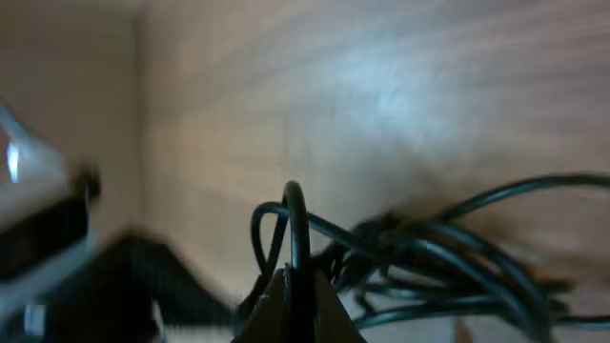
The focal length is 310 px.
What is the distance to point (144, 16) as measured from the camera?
0.697m

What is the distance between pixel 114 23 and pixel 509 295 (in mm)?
915

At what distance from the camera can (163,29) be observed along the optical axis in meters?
0.605

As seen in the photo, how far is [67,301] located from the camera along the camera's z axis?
14.8 cm

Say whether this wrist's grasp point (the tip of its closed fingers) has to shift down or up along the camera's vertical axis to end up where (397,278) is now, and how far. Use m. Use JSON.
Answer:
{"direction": "down", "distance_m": 0.044}

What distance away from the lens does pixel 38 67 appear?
2.187 feet

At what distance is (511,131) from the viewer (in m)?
0.170

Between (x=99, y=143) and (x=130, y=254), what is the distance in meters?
0.699

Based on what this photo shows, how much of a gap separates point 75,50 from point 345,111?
0.746 meters

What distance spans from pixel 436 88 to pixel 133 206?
812 mm

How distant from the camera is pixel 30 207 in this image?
123mm

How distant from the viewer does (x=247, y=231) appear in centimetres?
40.1

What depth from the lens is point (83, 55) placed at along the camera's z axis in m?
0.712

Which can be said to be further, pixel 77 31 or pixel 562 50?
pixel 77 31

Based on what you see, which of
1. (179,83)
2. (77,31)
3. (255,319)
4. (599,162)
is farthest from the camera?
(77,31)

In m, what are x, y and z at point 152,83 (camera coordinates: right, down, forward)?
(-0.329, -0.194, 0.679)

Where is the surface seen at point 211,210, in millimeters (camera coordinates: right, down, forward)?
(-142, 61, 484)

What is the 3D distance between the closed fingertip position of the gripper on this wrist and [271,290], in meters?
0.020

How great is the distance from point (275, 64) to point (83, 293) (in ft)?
0.864

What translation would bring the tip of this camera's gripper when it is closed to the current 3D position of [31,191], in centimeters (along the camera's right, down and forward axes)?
(-11.1, -2.6, 3.1)

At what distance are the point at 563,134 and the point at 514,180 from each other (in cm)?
3.2

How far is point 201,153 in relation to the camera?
49.6 cm

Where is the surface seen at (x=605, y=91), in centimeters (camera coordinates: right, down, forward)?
(14.0, -3.6, 14.1)

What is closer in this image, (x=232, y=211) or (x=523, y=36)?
(x=523, y=36)

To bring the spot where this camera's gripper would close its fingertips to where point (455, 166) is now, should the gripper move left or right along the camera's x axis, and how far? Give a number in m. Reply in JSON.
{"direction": "right", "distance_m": 0.097}

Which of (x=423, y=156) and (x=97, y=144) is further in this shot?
(x=97, y=144)

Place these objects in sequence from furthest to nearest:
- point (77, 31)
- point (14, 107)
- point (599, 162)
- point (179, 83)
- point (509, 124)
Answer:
point (77, 31) > point (14, 107) > point (179, 83) > point (509, 124) > point (599, 162)
